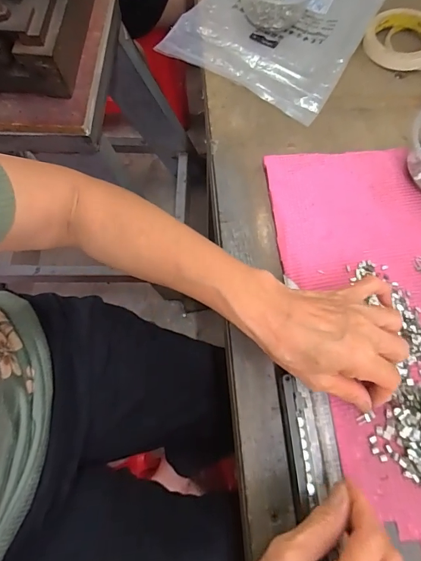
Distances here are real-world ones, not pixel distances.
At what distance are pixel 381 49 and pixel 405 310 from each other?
1.144 ft

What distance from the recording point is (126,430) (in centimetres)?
54.5

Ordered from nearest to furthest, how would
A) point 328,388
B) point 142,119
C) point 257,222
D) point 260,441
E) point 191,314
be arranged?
point 328,388 < point 260,441 < point 257,222 < point 142,119 < point 191,314

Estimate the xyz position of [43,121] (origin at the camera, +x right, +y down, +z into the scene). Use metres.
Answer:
(-0.220, -0.213, 0.475)

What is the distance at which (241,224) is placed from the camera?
15.91 inches

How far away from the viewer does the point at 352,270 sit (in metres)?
0.378

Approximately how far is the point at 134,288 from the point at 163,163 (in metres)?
0.388

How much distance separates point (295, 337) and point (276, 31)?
422 millimetres

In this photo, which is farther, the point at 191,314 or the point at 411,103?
the point at 191,314

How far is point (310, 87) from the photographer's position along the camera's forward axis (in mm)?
445

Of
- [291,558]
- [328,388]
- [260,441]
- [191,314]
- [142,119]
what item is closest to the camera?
[291,558]

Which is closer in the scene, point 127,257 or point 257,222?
point 127,257

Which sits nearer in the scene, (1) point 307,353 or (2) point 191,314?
(1) point 307,353

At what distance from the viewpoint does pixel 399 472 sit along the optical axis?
13.29 inches

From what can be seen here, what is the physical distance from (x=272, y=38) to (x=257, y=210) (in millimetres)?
265

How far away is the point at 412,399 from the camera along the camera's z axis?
0.348 m

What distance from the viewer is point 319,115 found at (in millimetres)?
436

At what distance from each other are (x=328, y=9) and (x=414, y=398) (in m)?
0.512

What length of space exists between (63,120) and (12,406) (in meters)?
0.334

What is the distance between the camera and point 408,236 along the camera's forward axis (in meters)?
0.390

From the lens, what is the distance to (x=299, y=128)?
1.424 ft

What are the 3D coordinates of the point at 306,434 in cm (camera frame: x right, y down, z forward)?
(7.6, 11.4, 32.8)

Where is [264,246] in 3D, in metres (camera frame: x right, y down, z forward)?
(0.058, -0.041, 0.402)
